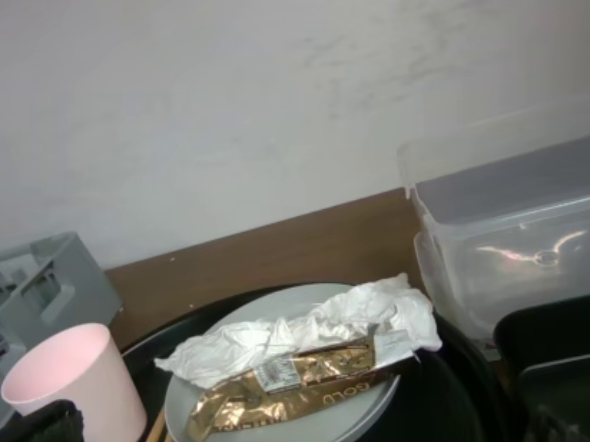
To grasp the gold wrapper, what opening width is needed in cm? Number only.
4.3
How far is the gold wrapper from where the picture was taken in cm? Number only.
30.7
